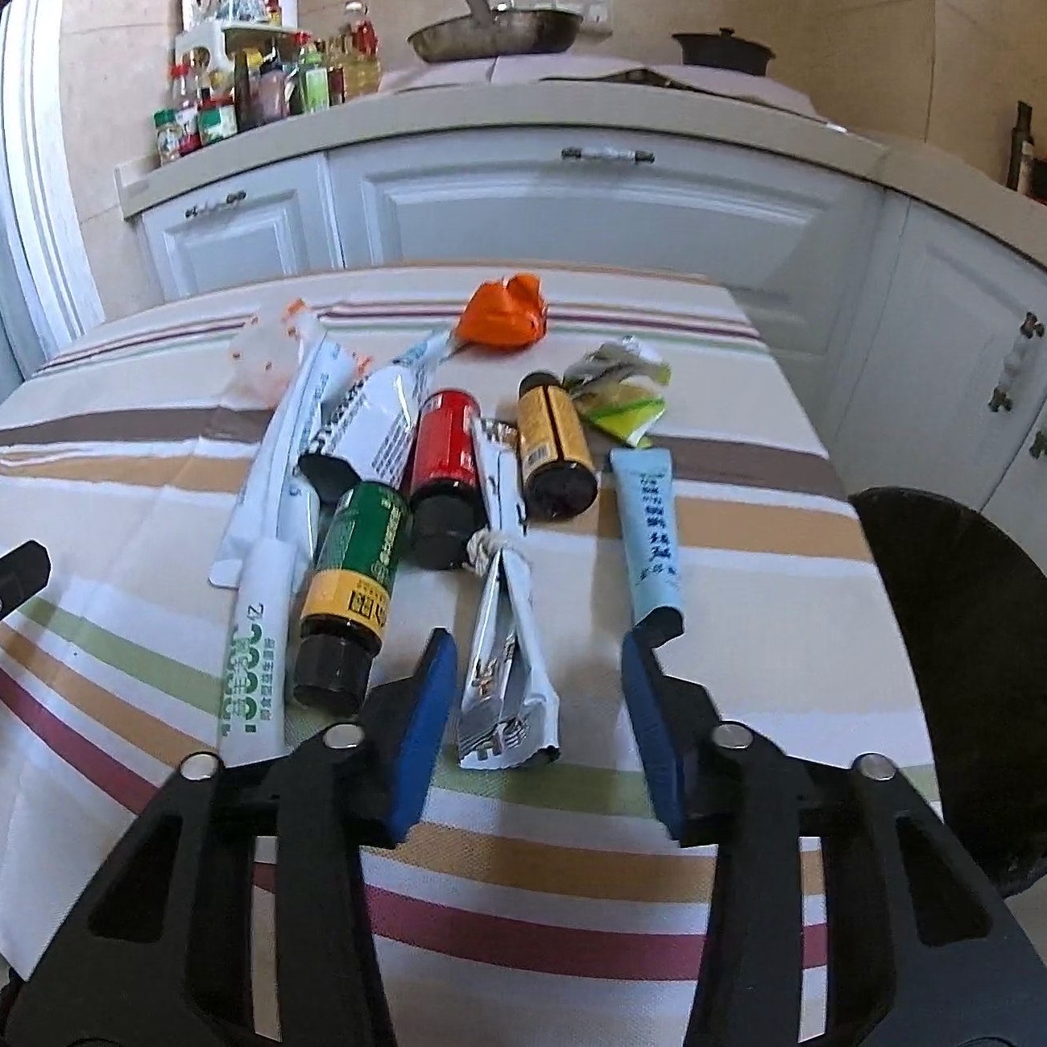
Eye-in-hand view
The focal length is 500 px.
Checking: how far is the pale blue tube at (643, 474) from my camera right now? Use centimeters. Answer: I'd estimate 17.0 centimeters.
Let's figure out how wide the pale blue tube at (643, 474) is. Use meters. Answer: I'd put it at 0.016 meters.
